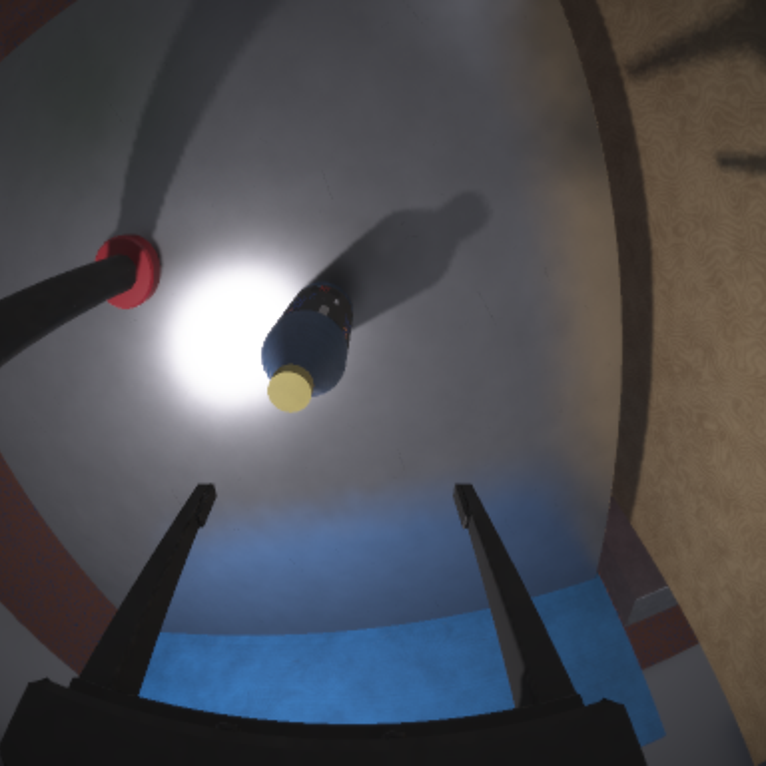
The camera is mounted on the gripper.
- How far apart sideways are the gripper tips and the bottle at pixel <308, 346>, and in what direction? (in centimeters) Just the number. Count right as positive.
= -2.5
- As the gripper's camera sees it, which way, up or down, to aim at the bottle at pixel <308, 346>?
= up
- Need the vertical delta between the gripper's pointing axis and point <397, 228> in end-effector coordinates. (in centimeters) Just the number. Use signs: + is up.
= +9.1
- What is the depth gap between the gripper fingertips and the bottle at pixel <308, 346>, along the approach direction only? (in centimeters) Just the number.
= 15.0
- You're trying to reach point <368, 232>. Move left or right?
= right
